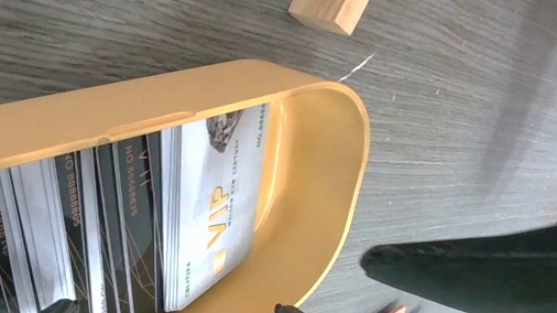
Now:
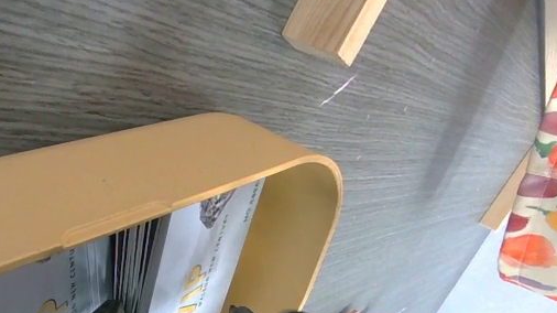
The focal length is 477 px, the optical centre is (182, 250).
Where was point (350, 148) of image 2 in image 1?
[377, 128]
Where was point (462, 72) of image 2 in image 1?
[504, 56]
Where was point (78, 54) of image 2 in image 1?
[96, 23]
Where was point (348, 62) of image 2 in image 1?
[347, 30]
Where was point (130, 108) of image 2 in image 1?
[145, 73]
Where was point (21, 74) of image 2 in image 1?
[48, 38]
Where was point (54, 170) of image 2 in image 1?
[69, 109]
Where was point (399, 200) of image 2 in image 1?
[443, 190]
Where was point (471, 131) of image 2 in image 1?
[526, 122]
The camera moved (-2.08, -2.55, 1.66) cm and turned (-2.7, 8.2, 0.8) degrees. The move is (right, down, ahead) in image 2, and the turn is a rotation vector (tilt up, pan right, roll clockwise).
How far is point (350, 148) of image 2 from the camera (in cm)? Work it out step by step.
Match in image 1: (377, 128)
Lens distortion: small
Without the rotation = (377, 128) rotated by (2.7, -8.2, -0.8) degrees = (301, 108)
Disparity in x = 301 - 350 = -49 px
Pixels from centre = 301 - 182 = 119 px
Depth = (focal length * move right - pixels from centre * move ahead) / disparity = (477 * (-2.08) - 119 * 1.66) / (-49) = (-992.16 - 197.54) / (-49) = -1189.7 / (-49) = 24.3 cm
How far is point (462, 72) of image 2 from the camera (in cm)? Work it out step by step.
Match in image 1: (504, 56)
Lens distortion: small
Without the rotation = (504, 56) rotated by (2.7, -8.2, -0.8) degrees = (415, 42)
Disparity in x = 415 - 462 = -47 px
Pixels from centre = 415 - 182 = 233 px
Depth = (focal length * move right - pixels from centre * move ahead) / disparity = (477 * (-2.08) - 233 * 1.66) / (-47) = (-992.16 - 386.78) / (-47) = -1378.94 / (-47) = 29.3 cm
